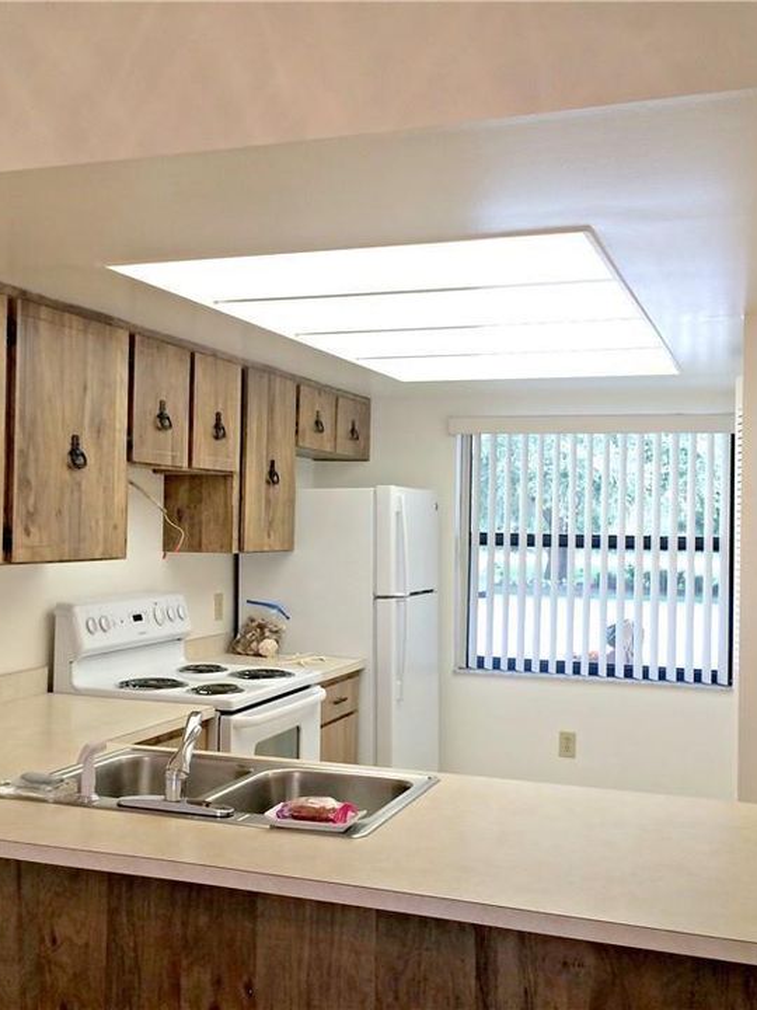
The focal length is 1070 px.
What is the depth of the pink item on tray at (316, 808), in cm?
207.2
